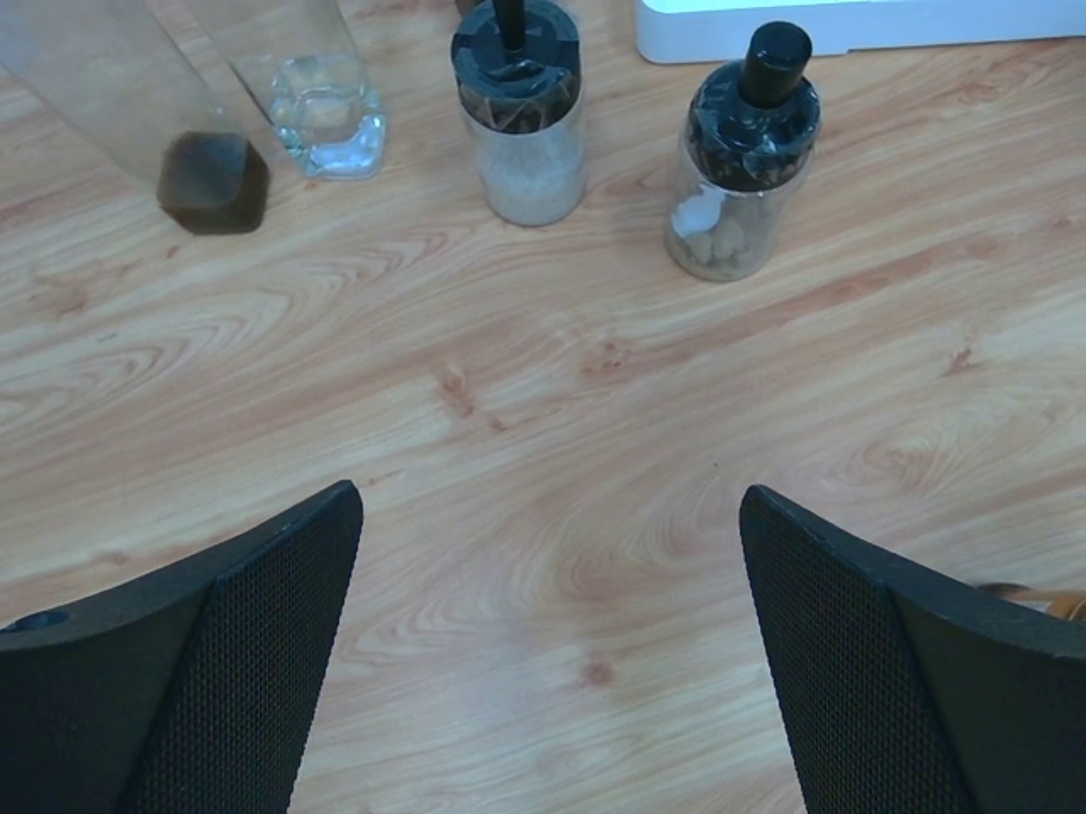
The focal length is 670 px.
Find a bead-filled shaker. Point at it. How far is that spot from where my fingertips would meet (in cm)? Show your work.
Where the fingertips would meet: at (549, 503), depth ~ 14.9 cm
Bead-filled shaker: at (755, 111), depth ~ 28.2 cm
Ahead = object depth - fingertip depth = 28.2 - 14.9 = 13.3 cm
Right of the fingertips ~ 8.8 cm
Down from the fingertips ~ -15.0 cm
Distance = sqrt(ahead**2 + right**2 + down**2) = sqrt(13.3**2 + 8.8**2 + (-15.0)**2) = 21.9 cm
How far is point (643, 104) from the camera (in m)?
0.42
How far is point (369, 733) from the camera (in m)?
0.33
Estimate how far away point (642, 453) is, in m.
0.36
